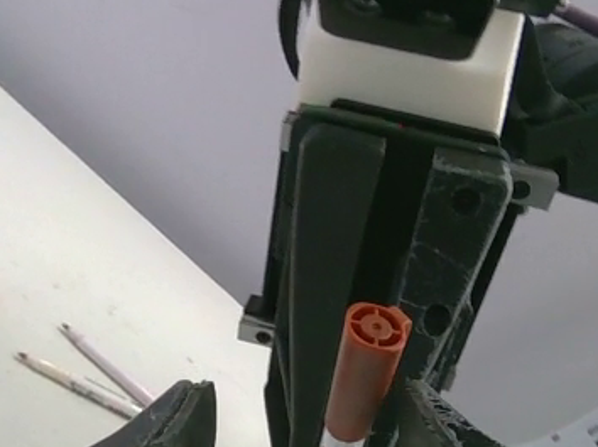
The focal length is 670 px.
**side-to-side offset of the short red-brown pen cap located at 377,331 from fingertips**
0.015 m right

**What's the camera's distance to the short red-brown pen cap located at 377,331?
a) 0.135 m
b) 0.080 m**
a

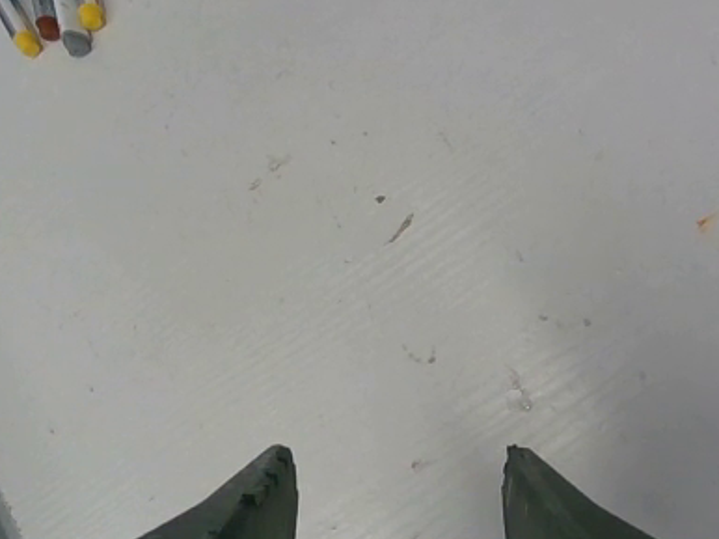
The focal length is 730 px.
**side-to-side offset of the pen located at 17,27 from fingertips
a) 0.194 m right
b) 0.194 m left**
b

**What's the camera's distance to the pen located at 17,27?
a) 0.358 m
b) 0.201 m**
a

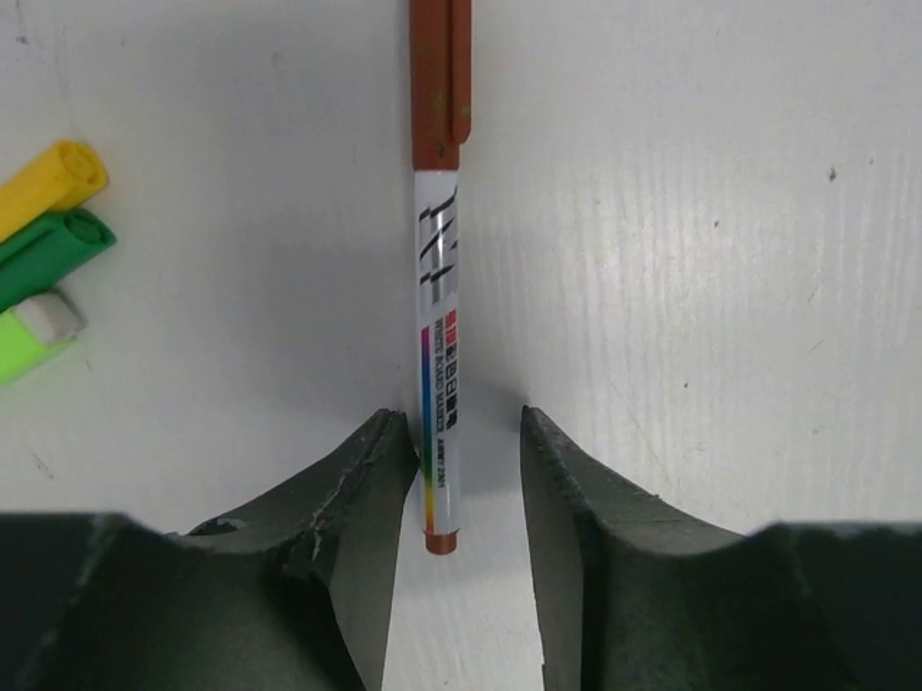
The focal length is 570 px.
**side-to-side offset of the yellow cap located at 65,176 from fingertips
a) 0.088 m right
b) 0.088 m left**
b

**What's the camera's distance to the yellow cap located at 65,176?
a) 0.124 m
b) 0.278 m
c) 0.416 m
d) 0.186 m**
a

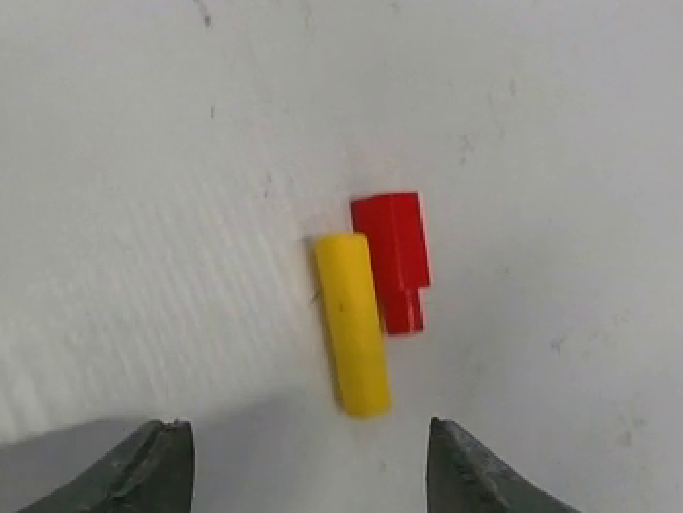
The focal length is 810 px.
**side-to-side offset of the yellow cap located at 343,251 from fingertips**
0.007 m right

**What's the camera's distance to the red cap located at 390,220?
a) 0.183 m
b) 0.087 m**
a

